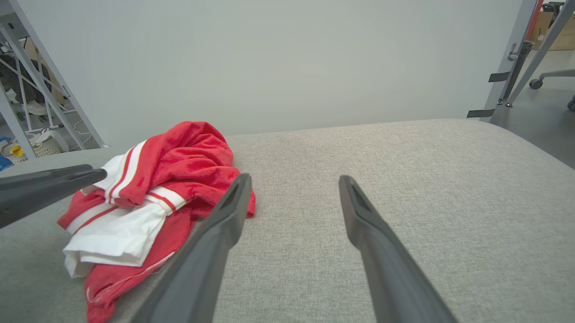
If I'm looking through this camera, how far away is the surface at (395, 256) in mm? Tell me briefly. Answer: From the viewpoint of this photo, the surface at (395, 256) is 66 mm away.
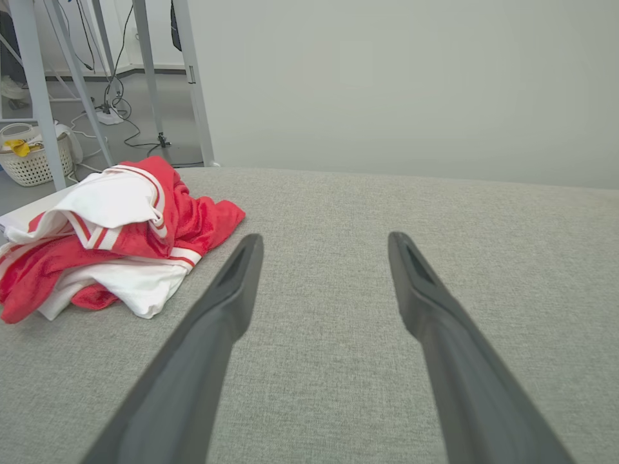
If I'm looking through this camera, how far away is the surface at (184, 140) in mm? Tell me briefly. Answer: From the viewpoint of this photo, the surface at (184, 140) is 1375 mm away.
